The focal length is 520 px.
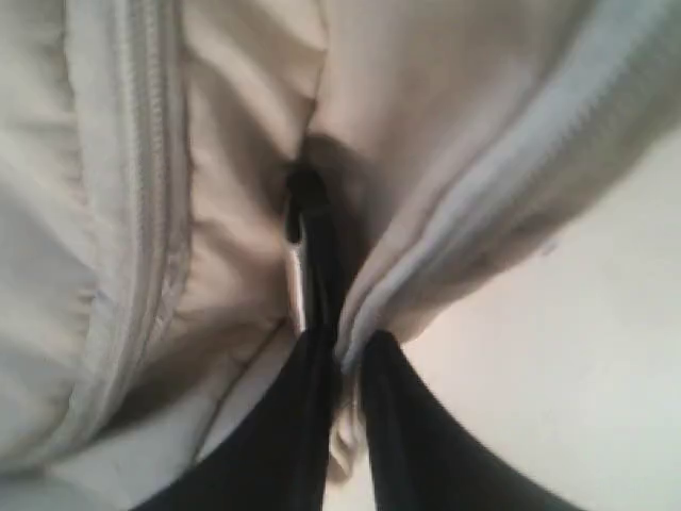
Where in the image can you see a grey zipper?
[145, 213]

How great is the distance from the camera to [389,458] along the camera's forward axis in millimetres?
70

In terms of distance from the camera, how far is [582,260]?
15.3 cm

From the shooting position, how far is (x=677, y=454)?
16.6cm

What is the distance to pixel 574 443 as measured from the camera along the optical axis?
6.73 inches

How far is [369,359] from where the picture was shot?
0.100 metres

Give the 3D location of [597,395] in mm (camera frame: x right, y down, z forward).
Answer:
(81, 51, 165)

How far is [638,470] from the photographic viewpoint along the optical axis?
170 millimetres

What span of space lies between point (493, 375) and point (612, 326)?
0.039 meters

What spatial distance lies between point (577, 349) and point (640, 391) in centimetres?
2.2

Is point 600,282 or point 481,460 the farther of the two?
point 600,282

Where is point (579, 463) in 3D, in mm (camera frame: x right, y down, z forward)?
(78, 75, 172)

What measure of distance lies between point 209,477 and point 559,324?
0.127 meters

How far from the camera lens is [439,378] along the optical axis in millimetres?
177

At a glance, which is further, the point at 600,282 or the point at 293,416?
the point at 600,282

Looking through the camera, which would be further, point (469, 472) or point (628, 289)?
point (628, 289)

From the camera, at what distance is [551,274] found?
0.513 feet

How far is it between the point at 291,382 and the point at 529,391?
108 mm
